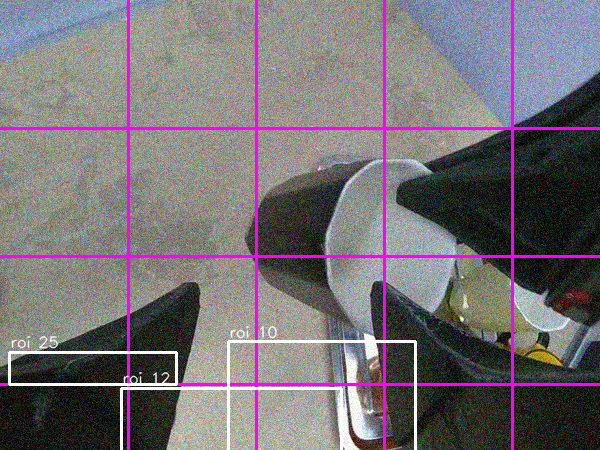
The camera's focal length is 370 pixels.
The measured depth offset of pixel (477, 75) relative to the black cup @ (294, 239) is 0.440 metres.
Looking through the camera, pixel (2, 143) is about 0.356 metres away.
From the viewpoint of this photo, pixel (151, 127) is 0.409 metres away.
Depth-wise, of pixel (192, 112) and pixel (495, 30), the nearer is pixel (192, 112).
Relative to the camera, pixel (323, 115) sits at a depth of 0.491 metres.
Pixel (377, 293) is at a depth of 0.134 metres.
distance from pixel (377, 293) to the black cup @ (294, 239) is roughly 0.050 metres
